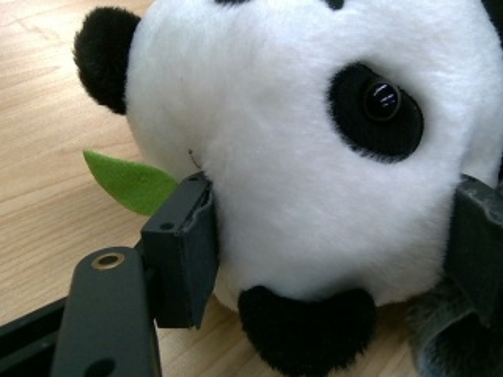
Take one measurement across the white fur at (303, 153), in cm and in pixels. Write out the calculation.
Physical size ≈ 10.1 cm
Edge pixels: (143, 153), (500, 153)
Apparent size = 500 - 143 = 357 px
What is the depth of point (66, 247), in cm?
13.5
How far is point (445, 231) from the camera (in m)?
0.082
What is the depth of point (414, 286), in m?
0.087
